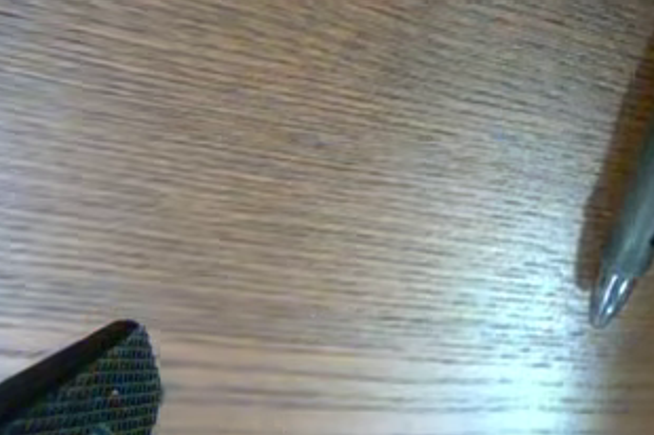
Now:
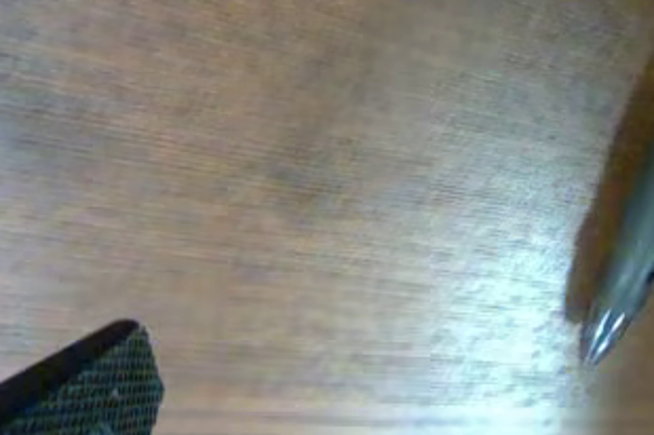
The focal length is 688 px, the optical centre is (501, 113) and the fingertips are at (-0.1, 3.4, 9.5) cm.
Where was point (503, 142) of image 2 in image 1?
[516, 118]
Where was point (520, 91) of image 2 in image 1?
[531, 71]
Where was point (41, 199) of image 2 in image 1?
[108, 169]
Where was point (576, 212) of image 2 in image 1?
[585, 182]
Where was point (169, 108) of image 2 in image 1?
[220, 86]
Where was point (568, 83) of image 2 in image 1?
[575, 63]
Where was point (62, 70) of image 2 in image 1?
[127, 54]
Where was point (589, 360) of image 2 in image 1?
[598, 324]
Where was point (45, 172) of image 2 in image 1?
[112, 144]
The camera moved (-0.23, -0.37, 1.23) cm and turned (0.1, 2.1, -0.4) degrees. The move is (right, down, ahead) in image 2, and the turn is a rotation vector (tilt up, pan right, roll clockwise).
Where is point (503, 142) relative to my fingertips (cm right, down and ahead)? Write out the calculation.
Same point in image 1: (516, 118)
Lens distortion: small
With the camera's turn undone = (516, 118) rotated by (-0.1, -2.1, 0.4) degrees = (491, 119)
Disparity in y = 119 − 142 = -23 px
Pixels from centre = 119 − 113 = 6 px
Depth = (focal length × move down − pixels from centre × move ahead) / disparity = (688 × (-0.37) − 6 × 1.23) / (-23) = (-254.56 − 7.38) / (-23) = -261.94 / (-23) = 11.4 cm
Right of the camera = (x − centre x) × depth / focal length = (503 − 501) × 11.4 / 688 = 0.0 cm
Down from the camera = (y − centre y) × depth / focal length = (142 − 113) × 11.4 / 688 = 0.5 cm
Offset = (right, down, depth) − fingertips = (0.0, 0.5, 11.4) − (-0.1, 3.4, 9.5) = (0.1, -2.9, 1.9) cm
Between the fingers? no
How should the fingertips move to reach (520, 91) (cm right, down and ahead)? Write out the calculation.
Same point in image 1: (531, 71)
Lens distortion: small
With the camera's turn undone = (531, 71) rotated by (-0.1, -2.1, 0.4) degrees = (506, 72)
Disparity in y = 72 − 91 = -19 px
Pixels from centre = 72 − 113 = -41 px
Depth = (focal length × move down − pixels from centre × move ahead) / disparity = (688 × (-0.37) − (-41) × 1.23) / (-19) = (-254.56 − (-50.43)) / (-19) = -204.13 / (-19) = 10.7 cm
Right of the camera = (x − centre x) × depth / focal length = (520 − 501) × 10.7 / 688 = 0.3 cm
Down from the camera = (y − centre y) × depth / focal length = (91 − 113) × 10.7 / 688 = -0.3 cm
Offset = (right, down, depth) − fingertips = (0.3, -0.3, 10.7) − (-0.1, 3.4, 9.5) = (0.4, -3.7, 1.2) cm
Between the fingers? no
